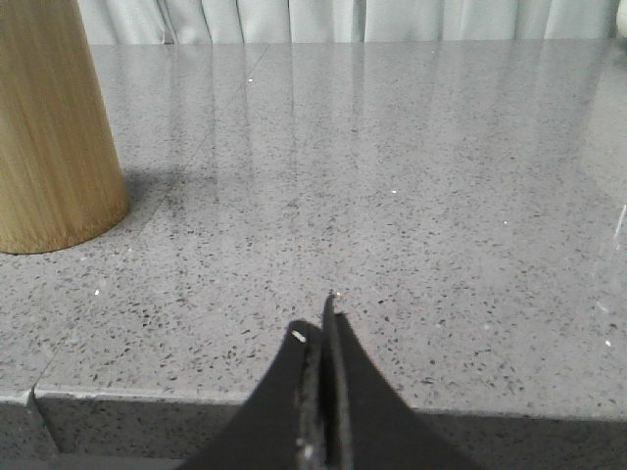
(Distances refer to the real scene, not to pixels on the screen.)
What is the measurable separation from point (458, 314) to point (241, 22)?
622 millimetres

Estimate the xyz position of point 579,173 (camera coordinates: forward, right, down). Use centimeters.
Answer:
(32.7, 18.1, -3.4)

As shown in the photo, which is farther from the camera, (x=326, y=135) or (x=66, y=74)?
(x=326, y=135)

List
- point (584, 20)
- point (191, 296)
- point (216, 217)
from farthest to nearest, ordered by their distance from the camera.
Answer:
point (584, 20) > point (216, 217) > point (191, 296)

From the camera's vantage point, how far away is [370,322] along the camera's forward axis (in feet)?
0.688

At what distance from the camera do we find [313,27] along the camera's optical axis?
2.325 ft

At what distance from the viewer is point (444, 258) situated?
0.249 m

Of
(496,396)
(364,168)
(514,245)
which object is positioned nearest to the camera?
(496,396)

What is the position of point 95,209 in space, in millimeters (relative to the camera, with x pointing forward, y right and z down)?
(268, -119, -8)

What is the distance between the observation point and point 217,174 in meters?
0.341

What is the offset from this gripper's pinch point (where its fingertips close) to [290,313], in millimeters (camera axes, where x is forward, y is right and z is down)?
(100, -12, 8)

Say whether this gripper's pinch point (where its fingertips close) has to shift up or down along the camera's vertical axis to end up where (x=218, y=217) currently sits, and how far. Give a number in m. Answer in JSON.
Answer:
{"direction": "up", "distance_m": 0.036}

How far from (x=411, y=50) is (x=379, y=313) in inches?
21.11

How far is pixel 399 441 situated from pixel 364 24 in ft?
2.348

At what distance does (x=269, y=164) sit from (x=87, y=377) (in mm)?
203

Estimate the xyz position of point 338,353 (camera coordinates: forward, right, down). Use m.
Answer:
(0.093, 0.005, 0.025)

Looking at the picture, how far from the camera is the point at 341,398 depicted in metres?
0.079

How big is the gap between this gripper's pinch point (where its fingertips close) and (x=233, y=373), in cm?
8.3

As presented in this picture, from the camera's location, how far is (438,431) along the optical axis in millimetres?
175

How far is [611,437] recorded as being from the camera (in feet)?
0.559

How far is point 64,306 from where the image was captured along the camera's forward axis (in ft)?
0.737

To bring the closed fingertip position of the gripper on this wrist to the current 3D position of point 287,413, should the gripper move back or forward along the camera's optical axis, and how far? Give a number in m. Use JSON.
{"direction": "back", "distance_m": 0.041}

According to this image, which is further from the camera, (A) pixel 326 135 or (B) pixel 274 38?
(B) pixel 274 38

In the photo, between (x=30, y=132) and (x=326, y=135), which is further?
(x=326, y=135)

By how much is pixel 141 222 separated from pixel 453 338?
0.614ft

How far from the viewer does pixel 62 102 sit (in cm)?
23.5

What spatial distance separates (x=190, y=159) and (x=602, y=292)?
0.914 feet
